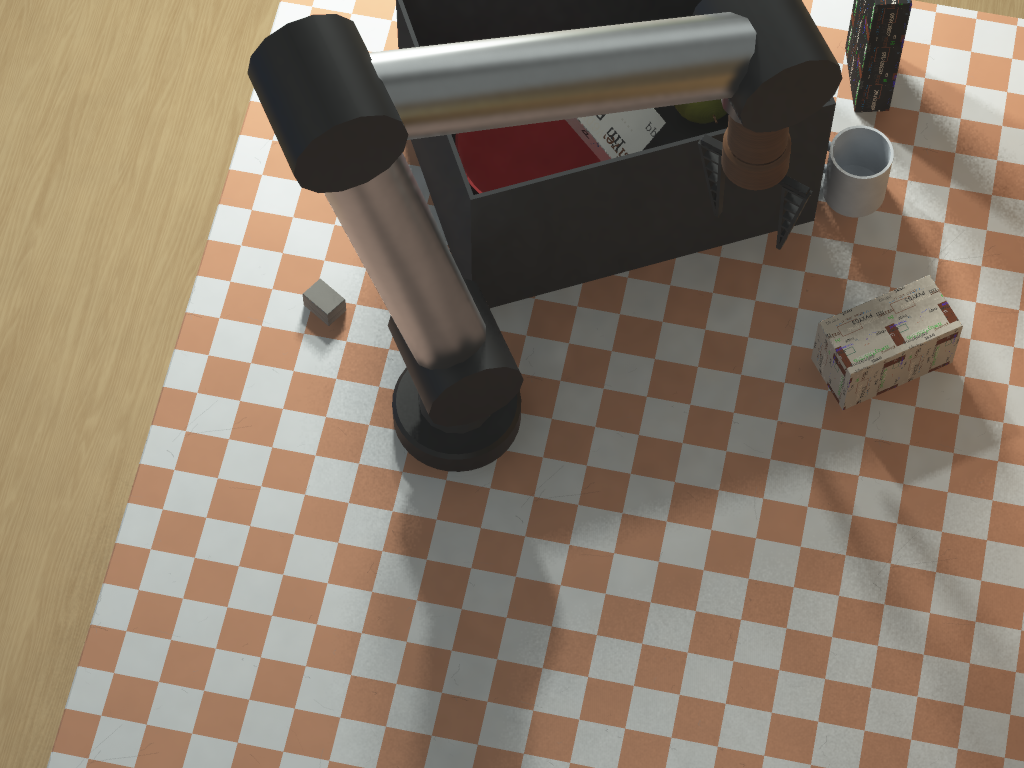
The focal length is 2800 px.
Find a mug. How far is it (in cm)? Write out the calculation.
Position in the image: (857, 171)
Edge pixels: (848, 216), (865, 126)
Size in the image = √((865 - 848)² + (216 - 126)²) = 92 px
Physical size ≈ 9.7 cm
Depth = focal length · physical size / size in the image = 2800 · 9.7 / 92 = 295.2 cm
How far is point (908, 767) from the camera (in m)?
2.682
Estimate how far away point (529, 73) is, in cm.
234.3
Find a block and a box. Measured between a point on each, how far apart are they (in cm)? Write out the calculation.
Block: pixel (324, 302), depth ≈ 289.8 cm
Box: pixel (886, 342), depth ≈ 281.8 cm
Difference in the image plane ≈ 57.2 cm
Depth difference = 289.8 - 281.8 = 8.0 cm
Distance = √(difference in the image plane² + depth difference²) = √(57.2² + 8.0²) = 57.8 cm
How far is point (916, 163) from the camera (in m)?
3.012
